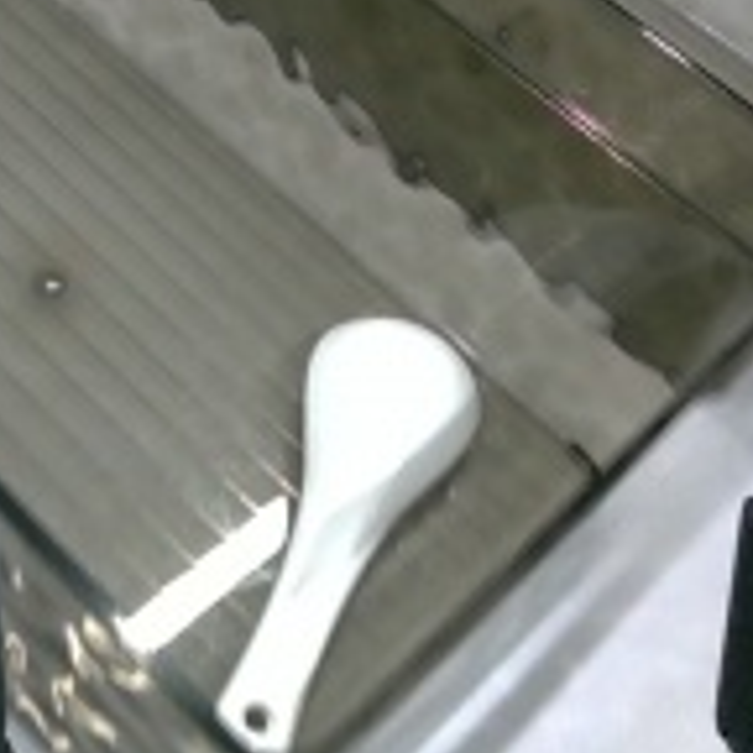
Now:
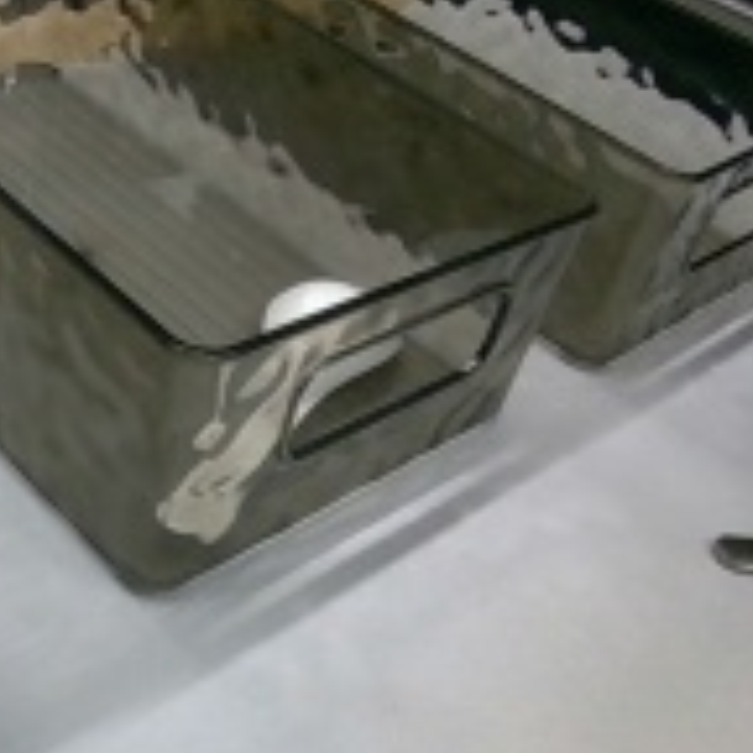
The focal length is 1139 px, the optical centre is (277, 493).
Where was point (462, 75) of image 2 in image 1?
[572, 9]
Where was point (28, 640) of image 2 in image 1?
out of view
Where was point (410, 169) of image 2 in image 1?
[504, 176]
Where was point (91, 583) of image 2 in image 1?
out of view
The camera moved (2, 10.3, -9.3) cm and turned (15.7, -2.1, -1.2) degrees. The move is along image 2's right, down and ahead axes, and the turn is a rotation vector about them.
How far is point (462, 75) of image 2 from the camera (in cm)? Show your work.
Same point in image 1: (572, 9)
Lens distortion: small
Corrected for the turn = (572, 9) rotated by (-15.7, 2.1, 1.2) degrees = (601, 350)
Shift in y = 350 - 75 = 275 px
Pixels from centre = 350 - 493 = -143 px
Depth = (focal length * move down - pixels from centre * move ahead) / shift = (1139 * 10.3 - (-143) * (-9.3)) / 275 = (11731.7 - 1329.9) / 275 = 10401.8 / 275 = 37.8 cm
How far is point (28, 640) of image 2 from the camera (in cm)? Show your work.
Same point in image 1: out of view, so can't triangulate
Depth by eye ~ 26.4 cm
